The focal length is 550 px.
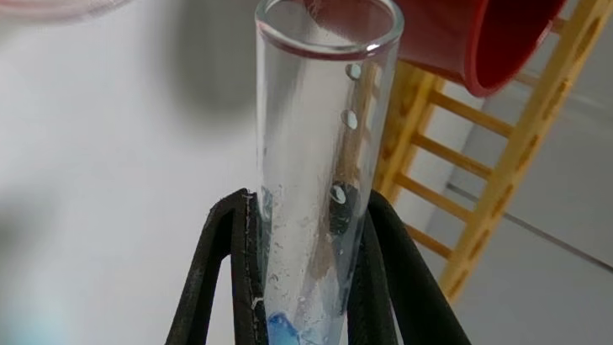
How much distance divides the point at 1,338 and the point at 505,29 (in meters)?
0.21

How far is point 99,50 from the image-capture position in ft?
0.54

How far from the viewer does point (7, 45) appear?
140 mm

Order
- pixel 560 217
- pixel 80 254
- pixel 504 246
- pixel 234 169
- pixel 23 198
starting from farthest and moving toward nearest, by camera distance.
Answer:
1. pixel 504 246
2. pixel 560 217
3. pixel 234 169
4. pixel 80 254
5. pixel 23 198

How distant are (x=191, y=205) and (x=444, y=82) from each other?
0.655 feet

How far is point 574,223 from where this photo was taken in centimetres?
48.6

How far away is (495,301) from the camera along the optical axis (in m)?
0.54

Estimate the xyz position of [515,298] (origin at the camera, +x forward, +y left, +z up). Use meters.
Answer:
(0.524, -0.194, -0.119)

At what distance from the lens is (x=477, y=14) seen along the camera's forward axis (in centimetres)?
14.4

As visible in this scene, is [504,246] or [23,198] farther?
[504,246]

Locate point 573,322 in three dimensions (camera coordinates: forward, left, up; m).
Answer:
(0.498, -0.236, -0.134)

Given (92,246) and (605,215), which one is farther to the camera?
(605,215)

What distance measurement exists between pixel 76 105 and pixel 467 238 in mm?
223

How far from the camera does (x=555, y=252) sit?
0.50 metres

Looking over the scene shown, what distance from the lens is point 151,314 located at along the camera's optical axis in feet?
0.82

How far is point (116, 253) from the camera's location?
0.693ft

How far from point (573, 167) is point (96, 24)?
0.43m
